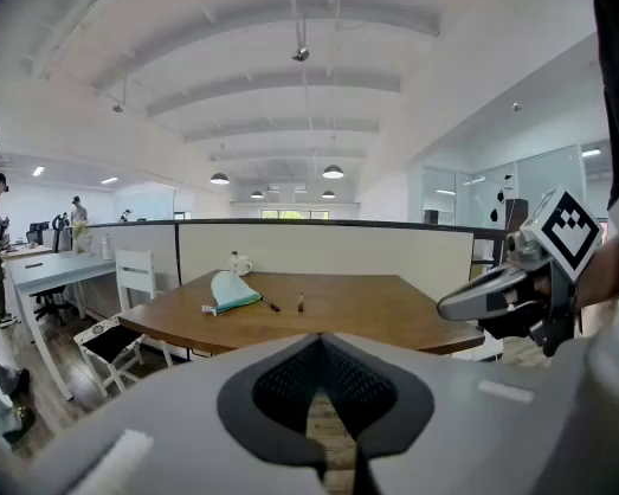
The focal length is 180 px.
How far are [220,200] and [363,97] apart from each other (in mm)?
5292

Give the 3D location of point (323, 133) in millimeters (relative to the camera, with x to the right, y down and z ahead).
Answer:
(342, -2999, 4201)

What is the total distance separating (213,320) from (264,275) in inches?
17.30

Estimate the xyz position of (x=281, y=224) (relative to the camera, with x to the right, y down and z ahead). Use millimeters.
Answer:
(-144, -117, 895)

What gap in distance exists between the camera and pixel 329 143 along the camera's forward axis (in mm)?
4623

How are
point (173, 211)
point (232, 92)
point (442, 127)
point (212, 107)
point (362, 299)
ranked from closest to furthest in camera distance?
1. point (362, 299)
2. point (442, 127)
3. point (232, 92)
4. point (212, 107)
5. point (173, 211)

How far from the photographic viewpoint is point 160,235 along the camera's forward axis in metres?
0.95

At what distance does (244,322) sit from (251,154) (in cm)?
574.8

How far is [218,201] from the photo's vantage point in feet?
18.81

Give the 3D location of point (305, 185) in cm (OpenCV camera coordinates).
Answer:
(-14.0, -221.0, 615.0)

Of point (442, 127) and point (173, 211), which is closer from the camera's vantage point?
point (442, 127)

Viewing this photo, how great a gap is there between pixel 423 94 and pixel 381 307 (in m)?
3.26

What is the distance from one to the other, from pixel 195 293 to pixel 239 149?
5465 millimetres

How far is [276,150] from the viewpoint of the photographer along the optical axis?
4994 millimetres

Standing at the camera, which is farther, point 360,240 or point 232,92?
point 232,92

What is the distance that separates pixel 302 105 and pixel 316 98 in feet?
1.20

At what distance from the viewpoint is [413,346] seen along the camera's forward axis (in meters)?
0.32

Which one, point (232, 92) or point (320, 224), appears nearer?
point (320, 224)

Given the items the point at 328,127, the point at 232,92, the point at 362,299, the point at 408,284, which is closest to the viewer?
the point at 362,299

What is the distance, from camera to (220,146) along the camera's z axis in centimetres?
450.1

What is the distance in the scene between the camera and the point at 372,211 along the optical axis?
488.7 centimetres

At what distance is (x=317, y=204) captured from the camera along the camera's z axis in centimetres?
611.8

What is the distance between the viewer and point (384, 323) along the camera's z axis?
1.391 feet
